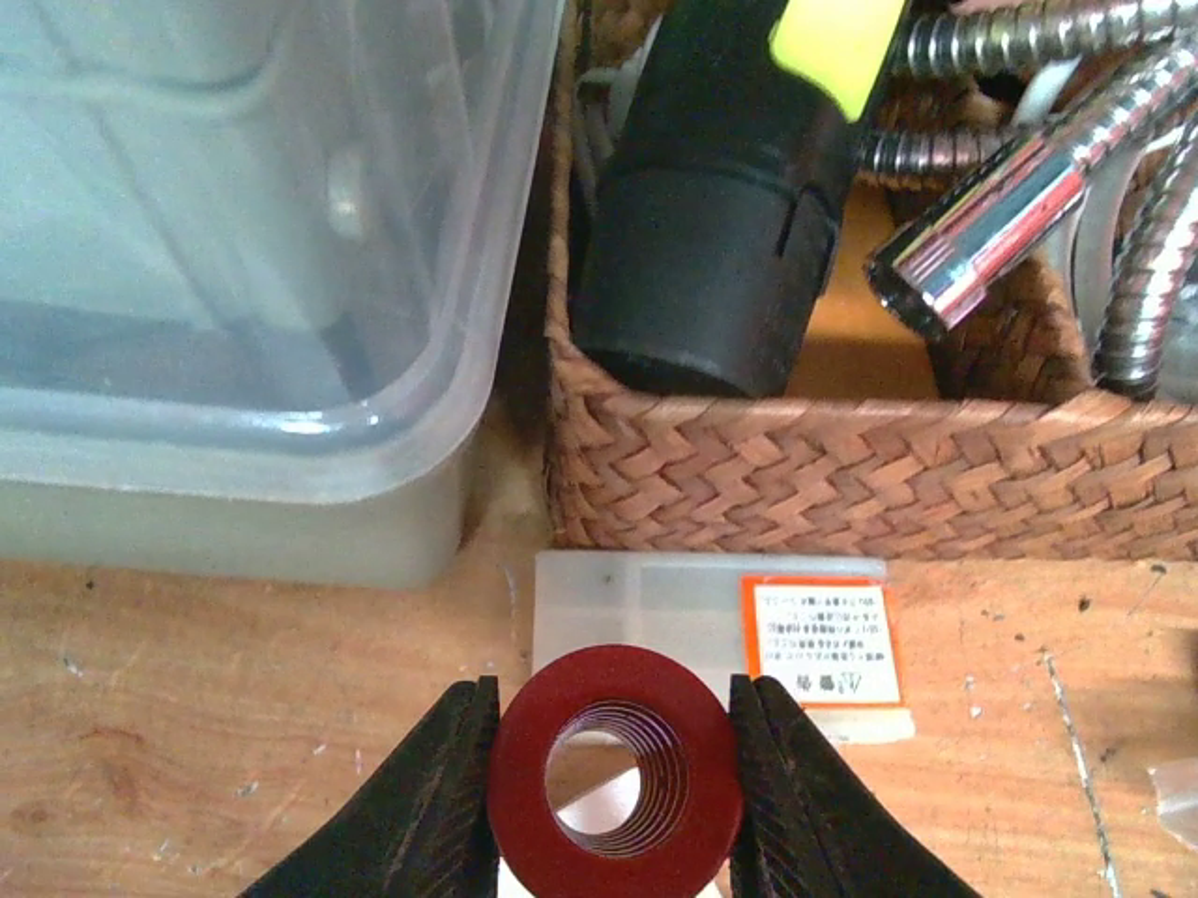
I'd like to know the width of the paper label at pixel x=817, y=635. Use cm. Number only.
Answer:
3.9
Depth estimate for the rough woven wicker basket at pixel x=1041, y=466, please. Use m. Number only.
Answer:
0.157
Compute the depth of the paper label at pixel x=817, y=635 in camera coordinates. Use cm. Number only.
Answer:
19.1
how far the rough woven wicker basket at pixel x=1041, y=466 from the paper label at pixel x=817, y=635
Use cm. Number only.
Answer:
6.8
